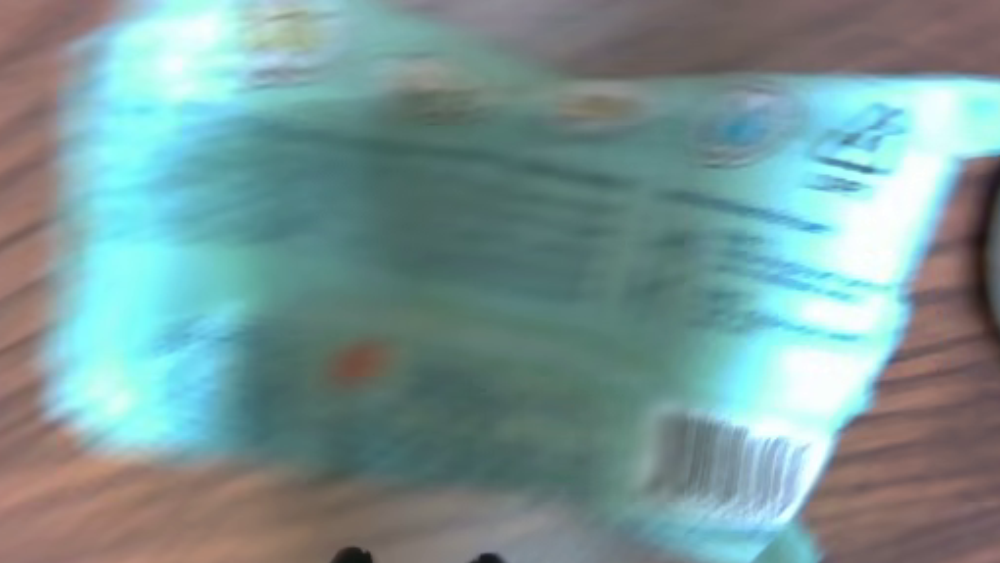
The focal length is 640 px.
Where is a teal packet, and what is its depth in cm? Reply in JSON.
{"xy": [448, 265], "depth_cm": 11.2}
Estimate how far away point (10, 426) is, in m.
0.13
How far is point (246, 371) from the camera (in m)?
0.12
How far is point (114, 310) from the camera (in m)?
0.12
